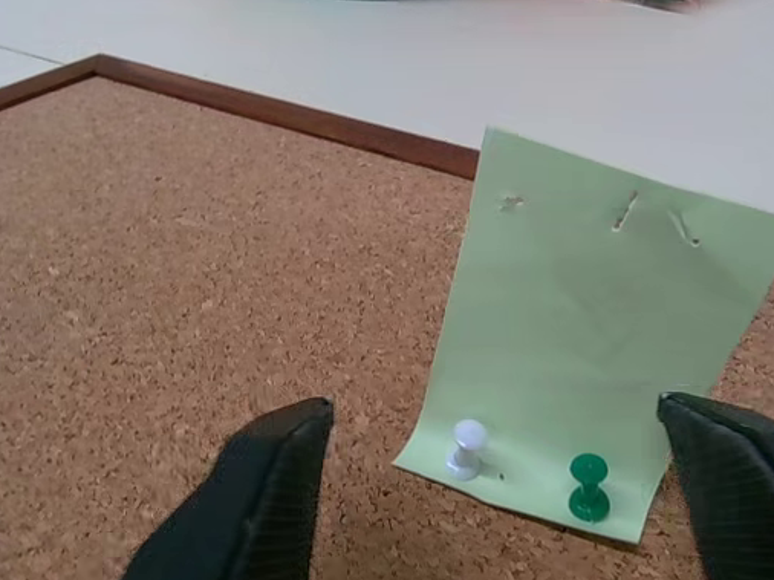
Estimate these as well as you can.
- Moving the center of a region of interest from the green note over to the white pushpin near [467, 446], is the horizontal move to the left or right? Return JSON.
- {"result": "left"}
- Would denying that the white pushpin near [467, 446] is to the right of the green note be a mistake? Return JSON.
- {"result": "no"}
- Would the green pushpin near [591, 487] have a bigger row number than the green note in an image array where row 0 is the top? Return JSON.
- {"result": "yes"}
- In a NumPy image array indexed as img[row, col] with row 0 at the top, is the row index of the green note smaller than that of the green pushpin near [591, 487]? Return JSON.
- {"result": "yes"}
